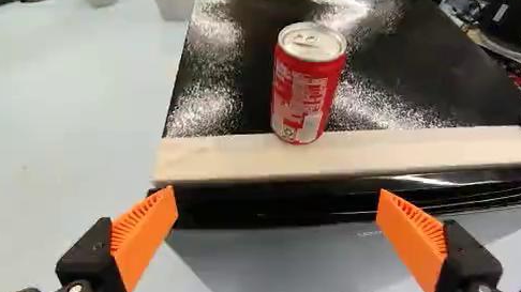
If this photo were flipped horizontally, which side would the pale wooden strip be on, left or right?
Left.

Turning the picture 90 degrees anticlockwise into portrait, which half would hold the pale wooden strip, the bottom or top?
Top.

